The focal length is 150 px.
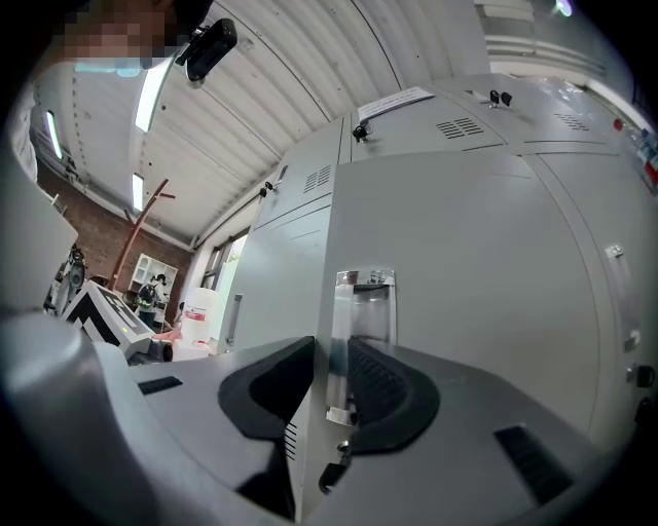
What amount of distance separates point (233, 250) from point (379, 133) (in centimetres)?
301.6

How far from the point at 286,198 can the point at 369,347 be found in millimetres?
367

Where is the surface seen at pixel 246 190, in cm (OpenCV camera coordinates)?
(-123.3, -104.7, 200.1)

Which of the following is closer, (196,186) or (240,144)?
(240,144)

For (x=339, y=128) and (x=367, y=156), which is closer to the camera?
(x=367, y=156)

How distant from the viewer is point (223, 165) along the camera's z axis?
1.64 m

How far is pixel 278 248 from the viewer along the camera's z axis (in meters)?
0.29

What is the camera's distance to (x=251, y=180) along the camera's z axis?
190.0 centimetres

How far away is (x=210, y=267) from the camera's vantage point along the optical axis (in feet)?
9.73

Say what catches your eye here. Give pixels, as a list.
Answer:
- door (473, 289)

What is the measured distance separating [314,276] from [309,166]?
12.31 inches

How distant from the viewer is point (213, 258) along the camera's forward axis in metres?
3.05

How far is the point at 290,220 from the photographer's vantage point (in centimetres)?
30.3

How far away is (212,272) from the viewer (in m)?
2.73

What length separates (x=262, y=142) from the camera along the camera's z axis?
4.607ft

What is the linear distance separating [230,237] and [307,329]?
3347 millimetres

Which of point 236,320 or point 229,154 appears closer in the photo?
point 236,320

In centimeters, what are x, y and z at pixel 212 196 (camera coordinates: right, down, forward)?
(-199.4, -110.2, 214.2)
